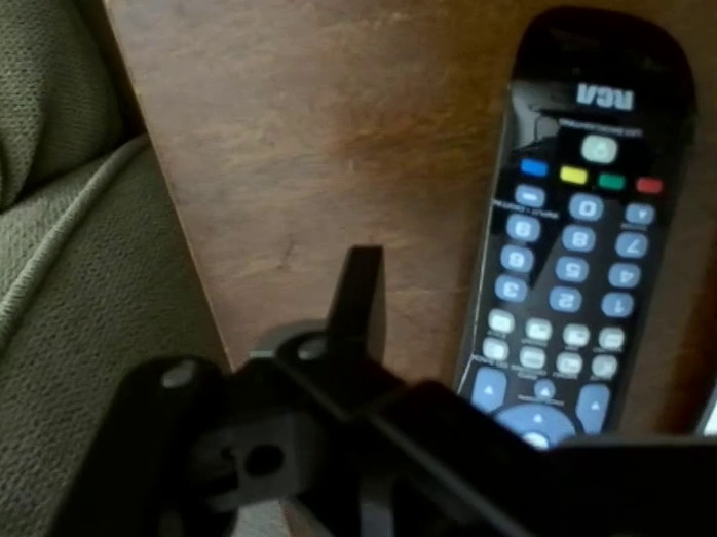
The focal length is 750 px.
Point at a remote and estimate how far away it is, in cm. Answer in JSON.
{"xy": [601, 88], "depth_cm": 18.7}
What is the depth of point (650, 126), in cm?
18.7
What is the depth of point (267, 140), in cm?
21.6
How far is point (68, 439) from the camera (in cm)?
27.7
